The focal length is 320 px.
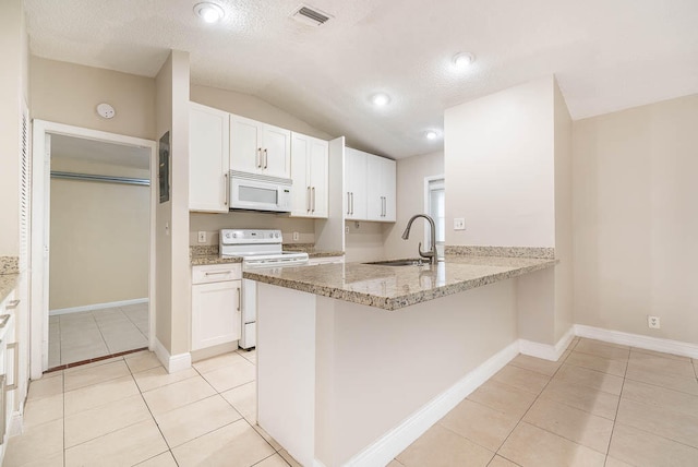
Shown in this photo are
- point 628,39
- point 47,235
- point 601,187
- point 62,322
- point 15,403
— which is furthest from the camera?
point 62,322

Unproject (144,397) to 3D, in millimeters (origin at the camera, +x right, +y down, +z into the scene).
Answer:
(-1371, 1101, 2145)

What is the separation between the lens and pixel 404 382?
1.62m

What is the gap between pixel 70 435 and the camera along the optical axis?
1.73 meters

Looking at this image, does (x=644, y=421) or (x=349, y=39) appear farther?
(x=349, y=39)

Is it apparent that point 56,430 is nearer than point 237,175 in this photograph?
Yes

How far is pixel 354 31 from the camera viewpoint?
243cm

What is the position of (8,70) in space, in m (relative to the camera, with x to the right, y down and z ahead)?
(-1.91, -0.91, 1.79)

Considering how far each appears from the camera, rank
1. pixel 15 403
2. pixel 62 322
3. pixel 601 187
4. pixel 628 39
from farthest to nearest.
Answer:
1. pixel 62 322
2. pixel 601 187
3. pixel 628 39
4. pixel 15 403

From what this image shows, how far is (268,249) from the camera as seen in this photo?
3.60 m

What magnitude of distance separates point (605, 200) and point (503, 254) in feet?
4.33

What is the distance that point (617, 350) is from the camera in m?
2.94

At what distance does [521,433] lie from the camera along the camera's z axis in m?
1.72

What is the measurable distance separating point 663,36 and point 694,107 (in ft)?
3.28

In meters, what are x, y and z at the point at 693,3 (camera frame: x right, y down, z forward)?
(2.11, -1.41, 1.96)

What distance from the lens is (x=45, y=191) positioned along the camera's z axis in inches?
102

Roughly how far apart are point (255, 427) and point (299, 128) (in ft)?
11.1

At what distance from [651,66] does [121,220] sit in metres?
6.32

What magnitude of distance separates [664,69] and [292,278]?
131 inches

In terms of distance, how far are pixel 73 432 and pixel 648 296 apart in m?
4.51

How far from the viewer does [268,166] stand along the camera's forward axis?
11.2ft

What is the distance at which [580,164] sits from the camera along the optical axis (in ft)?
10.9
